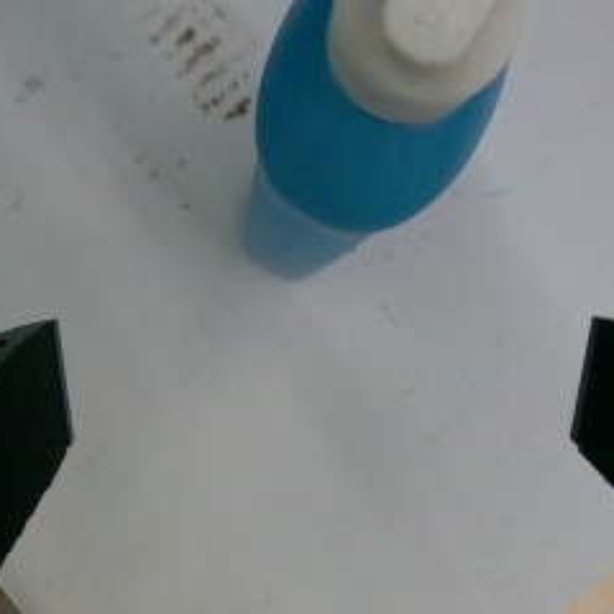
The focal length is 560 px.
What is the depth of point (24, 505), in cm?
8.4
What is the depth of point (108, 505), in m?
0.28
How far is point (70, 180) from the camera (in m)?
0.28
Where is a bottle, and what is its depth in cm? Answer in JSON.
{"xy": [382, 78], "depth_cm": 9.4}
